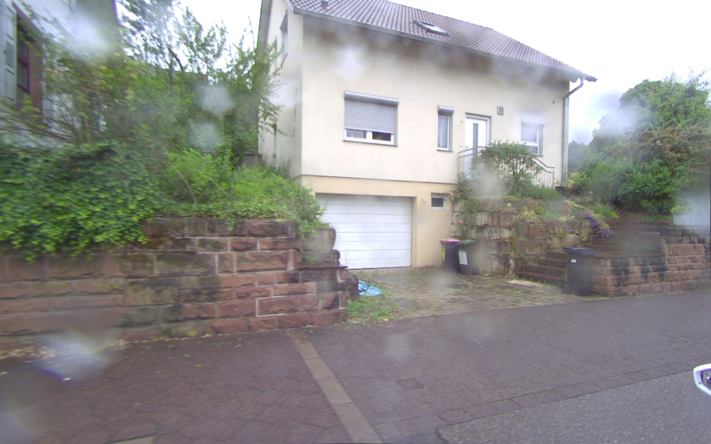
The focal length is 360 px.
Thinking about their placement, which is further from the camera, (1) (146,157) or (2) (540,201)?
(2) (540,201)

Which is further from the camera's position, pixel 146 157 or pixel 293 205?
pixel 293 205

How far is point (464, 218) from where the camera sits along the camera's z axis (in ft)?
36.6

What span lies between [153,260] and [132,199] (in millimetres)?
721

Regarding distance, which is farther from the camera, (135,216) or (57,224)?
(135,216)

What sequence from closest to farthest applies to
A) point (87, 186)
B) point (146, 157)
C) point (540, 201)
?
point (87, 186) < point (146, 157) < point (540, 201)

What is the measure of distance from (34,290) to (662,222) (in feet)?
42.0

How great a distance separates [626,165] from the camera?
11.8 meters

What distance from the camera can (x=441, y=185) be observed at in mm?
11660

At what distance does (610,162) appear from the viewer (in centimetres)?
1272

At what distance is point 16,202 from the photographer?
12.4ft

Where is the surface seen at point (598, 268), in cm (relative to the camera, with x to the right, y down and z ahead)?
(493, 86, 748)

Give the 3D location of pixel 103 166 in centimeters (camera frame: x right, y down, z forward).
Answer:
(-296, -65, 424)

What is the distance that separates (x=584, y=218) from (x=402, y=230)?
5232 mm

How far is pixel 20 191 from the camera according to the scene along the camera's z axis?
151 inches

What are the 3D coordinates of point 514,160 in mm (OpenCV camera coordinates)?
(4865, -1940, 11353)

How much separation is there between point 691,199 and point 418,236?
7.79 metres

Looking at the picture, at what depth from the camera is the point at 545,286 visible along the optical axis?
841 centimetres

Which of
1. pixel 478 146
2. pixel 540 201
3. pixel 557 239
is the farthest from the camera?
pixel 478 146

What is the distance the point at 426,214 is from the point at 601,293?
519 centimetres

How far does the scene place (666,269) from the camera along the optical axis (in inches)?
322

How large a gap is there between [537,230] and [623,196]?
465cm

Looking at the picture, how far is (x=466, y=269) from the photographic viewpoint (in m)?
10.1
